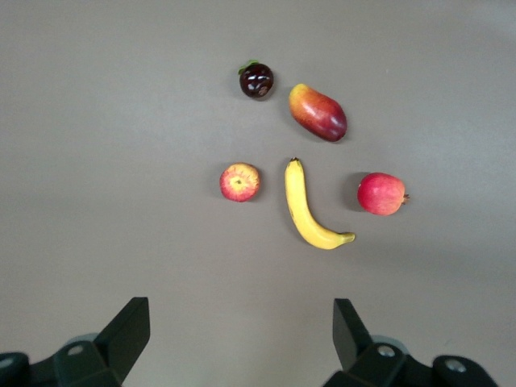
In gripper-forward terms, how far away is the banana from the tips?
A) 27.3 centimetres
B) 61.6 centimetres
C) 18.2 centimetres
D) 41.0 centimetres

D)

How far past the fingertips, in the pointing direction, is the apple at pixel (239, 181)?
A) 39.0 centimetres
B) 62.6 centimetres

A)

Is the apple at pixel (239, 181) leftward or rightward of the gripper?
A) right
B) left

B)

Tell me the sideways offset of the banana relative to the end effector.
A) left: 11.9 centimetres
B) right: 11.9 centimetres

B)

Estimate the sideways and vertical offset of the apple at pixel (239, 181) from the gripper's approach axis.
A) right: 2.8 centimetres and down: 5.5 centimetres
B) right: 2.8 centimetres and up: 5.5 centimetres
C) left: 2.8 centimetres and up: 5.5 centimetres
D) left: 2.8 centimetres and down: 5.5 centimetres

C)

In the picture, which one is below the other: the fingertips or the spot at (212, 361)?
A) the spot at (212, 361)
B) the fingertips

A)

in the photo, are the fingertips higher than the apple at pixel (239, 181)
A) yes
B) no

B)

